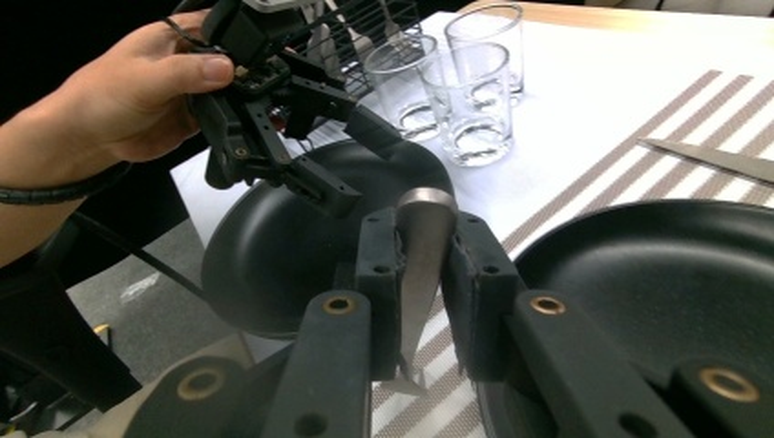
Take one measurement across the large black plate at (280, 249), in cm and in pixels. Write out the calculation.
Actual span ~ 20.7 cm
Edge pixels: (217, 311), (407, 142)
Span in pixels = sqrt((407 - 217)**2 + (311 - 142)**2) = 254 px
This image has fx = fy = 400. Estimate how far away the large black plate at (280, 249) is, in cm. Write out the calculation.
Depth = focal length * actual span / span in pixels = 400 * 20.7 / 254 = 32.6 cm
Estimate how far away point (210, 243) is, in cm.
34.1
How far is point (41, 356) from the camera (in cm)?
37.3
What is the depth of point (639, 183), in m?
0.289
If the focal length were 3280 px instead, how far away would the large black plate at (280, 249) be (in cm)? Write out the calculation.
Depth = focal length * actual span / span in pixels = 3280 * 20.7 / 254 = 267.3 cm
